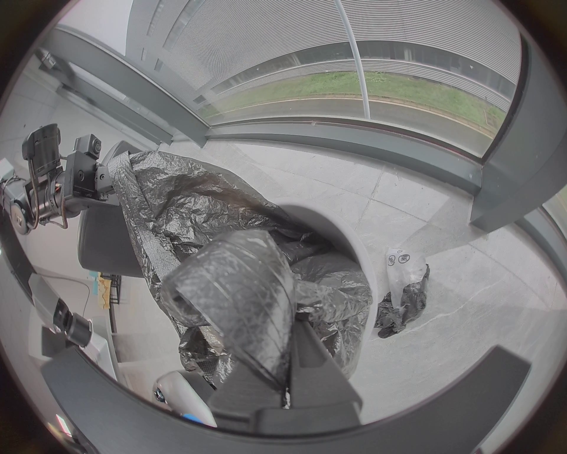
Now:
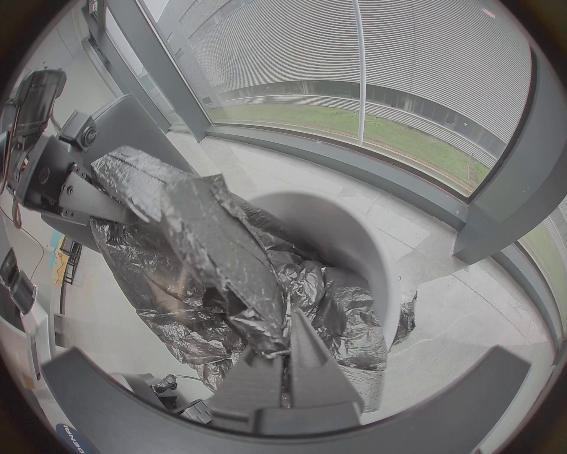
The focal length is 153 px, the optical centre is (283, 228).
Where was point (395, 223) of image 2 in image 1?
[405, 197]
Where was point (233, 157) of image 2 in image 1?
[237, 156]
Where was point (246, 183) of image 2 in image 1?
[254, 180]
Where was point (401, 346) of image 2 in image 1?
[418, 322]
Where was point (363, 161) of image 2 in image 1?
[363, 135]
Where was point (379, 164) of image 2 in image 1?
[380, 135]
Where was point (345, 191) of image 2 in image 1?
[350, 171]
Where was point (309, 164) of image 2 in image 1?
[309, 148]
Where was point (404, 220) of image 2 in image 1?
[414, 192]
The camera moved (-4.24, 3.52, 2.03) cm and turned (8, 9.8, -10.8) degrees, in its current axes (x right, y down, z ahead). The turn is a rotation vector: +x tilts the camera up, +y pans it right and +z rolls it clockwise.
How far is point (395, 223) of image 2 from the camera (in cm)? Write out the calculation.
In image 1: (405, 197)
Lens distortion: too large to triangulate
Depth ≈ 34.0 cm
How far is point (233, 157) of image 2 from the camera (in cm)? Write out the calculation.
In image 1: (237, 156)
Lens distortion: too large to triangulate
Depth ≈ 66.8 cm
